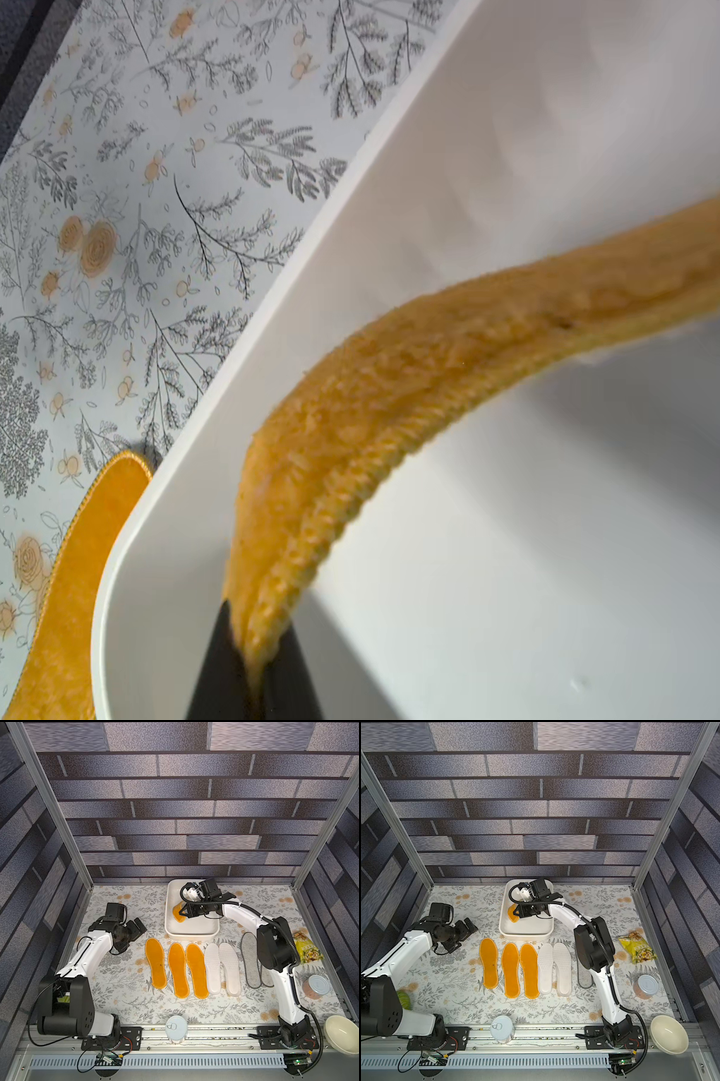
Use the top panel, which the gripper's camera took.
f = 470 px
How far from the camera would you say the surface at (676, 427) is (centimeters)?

17.1 centimeters

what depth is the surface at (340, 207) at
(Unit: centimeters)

14.4 centimeters

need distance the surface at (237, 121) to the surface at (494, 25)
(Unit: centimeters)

17.7 centimeters

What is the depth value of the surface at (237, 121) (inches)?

10.9 inches

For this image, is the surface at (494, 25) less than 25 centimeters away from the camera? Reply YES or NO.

YES

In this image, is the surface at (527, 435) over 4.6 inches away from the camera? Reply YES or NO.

YES

